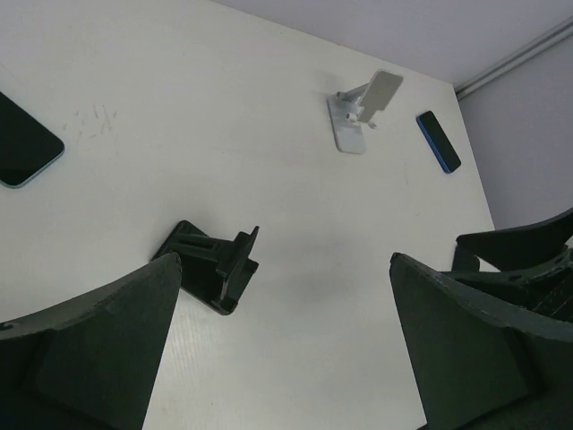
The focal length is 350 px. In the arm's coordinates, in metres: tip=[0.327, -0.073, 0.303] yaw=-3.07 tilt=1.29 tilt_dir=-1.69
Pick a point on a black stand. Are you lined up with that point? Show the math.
Black stand: pixel (219, 269)
Going straight down, the gripper lands at: (140, 313)
Error right in the image ≈ 0.046 m
Error up in the image ≈ 0.036 m
Image right, in the arm's axes = (cos(yaw), sin(yaw)) = (cos(-3.07), sin(-3.07)) = (-0.997, -0.072)
Image up, in the arm's axes = (-sin(yaw), cos(yaw)) = (0.072, -0.997)
Move = error right * image right + error up * image up = 0.046 * (-0.997, -0.072) + 0.036 * (0.072, -0.997) = (-0.043, -0.039) m
Target = tip + move = (0.327, -0.073) + (-0.043, -0.039) = (0.284, -0.112) m
Length of the move = sqrt((-0.043)^2 + (-0.039)^2) = 0.058 m
Lined up (within 0.02 m)? 0.058 >= 0.02, so no
